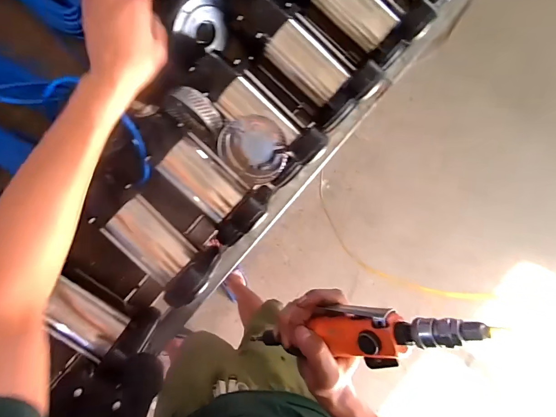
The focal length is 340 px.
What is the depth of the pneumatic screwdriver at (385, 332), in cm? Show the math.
Opposite edges: (250, 339), (491, 327)
Physical size across the view ≈ 22.6 cm
Size in the image = sqrt((491 - 250)^2 + (339 - 327)^2) = 241 px
Distance = focal length * physical size / size in the image = 340 * 22.6 / 241 = 31.9 cm
